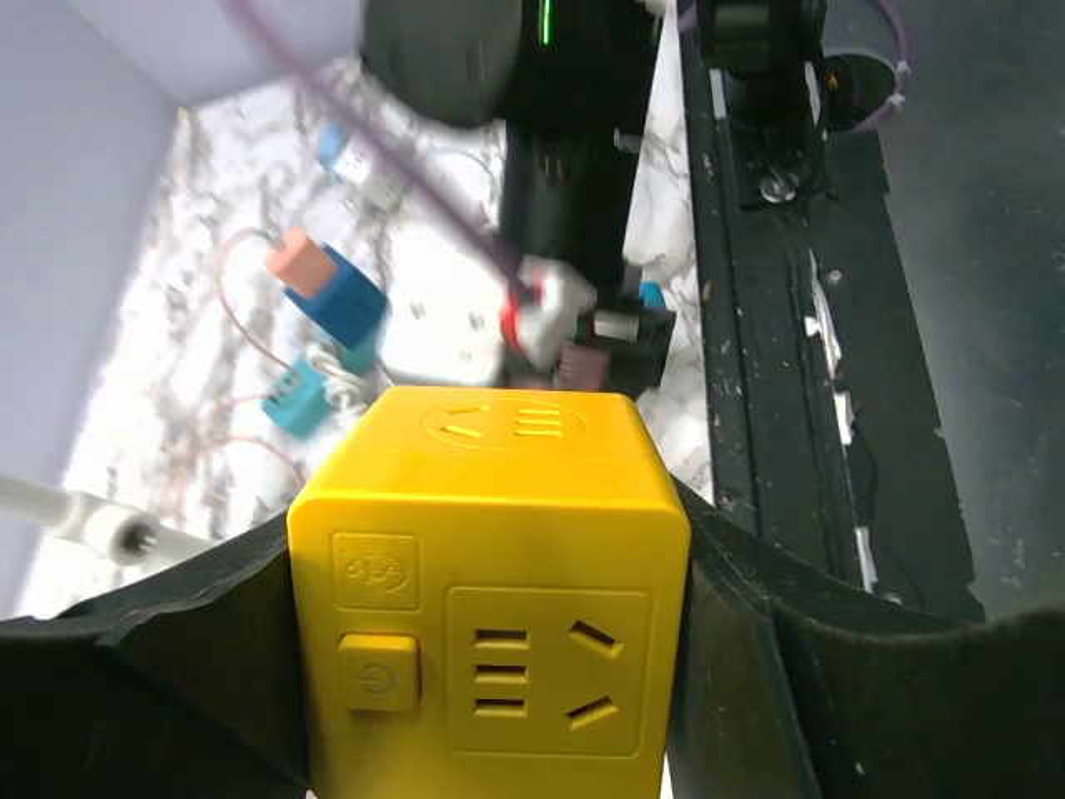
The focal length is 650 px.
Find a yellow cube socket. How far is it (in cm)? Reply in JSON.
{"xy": [490, 540], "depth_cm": 9.2}
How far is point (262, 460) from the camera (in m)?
0.64
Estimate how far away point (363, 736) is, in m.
0.10
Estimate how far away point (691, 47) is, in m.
0.64
